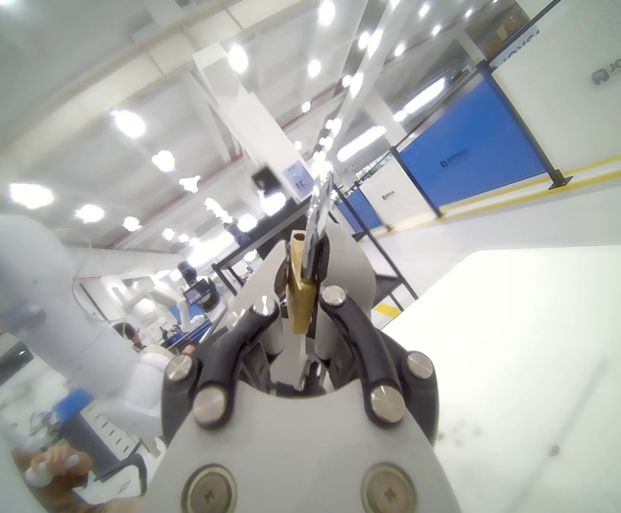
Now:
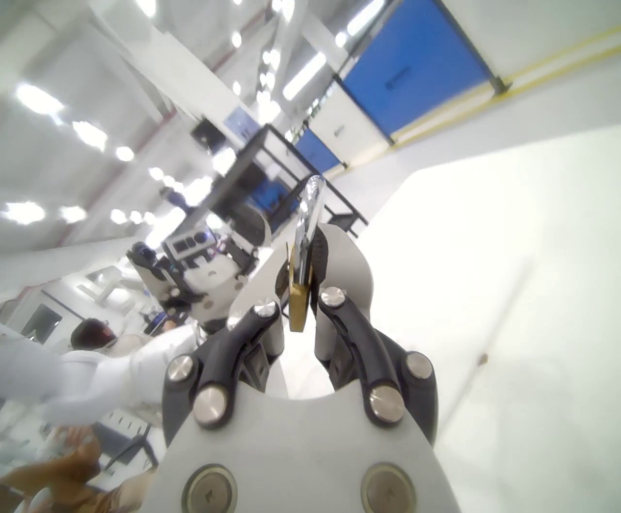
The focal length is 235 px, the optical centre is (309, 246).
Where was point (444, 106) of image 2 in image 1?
[496, 188]
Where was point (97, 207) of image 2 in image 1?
[152, 222]
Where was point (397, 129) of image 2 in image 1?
[446, 203]
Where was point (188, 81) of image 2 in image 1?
[260, 134]
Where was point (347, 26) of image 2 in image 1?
[405, 106]
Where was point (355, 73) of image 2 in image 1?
[412, 148]
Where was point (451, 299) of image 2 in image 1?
[524, 389]
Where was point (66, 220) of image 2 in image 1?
[123, 227]
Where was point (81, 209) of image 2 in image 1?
[138, 221]
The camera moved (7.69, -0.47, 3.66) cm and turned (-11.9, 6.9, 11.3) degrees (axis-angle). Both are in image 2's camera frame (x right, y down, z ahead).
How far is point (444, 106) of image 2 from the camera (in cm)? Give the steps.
Same point in image 1: (496, 188)
Lens distortion: too large to triangulate
Estimated depth ≈ 227.0 cm
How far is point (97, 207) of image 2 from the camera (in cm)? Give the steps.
Same point in image 1: (152, 222)
Lens distortion: too large to triangulate
Estimated depth ≈ 599.5 cm
